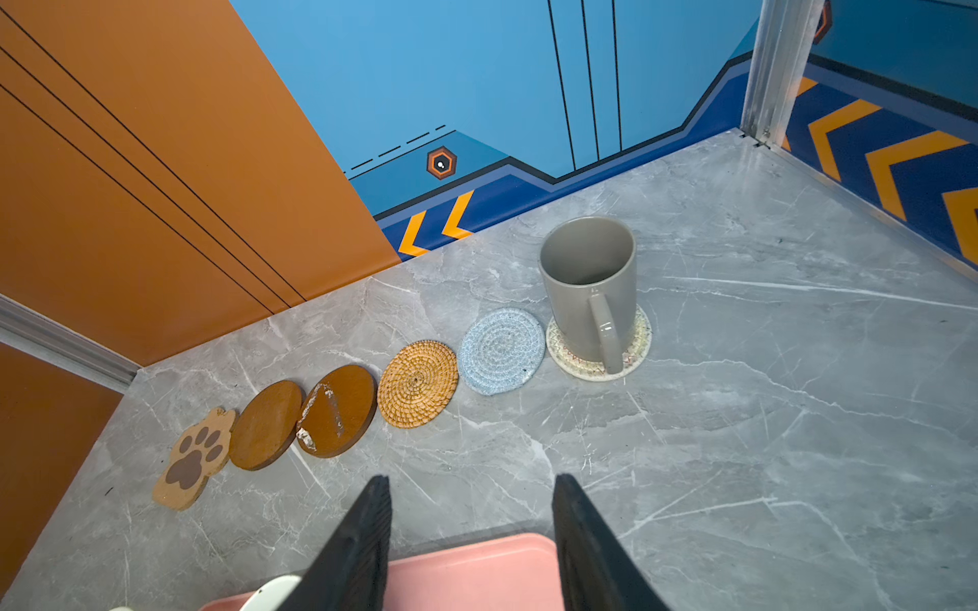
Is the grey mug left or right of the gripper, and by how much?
right by 3.5 inches
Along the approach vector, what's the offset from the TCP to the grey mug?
7.0 inches
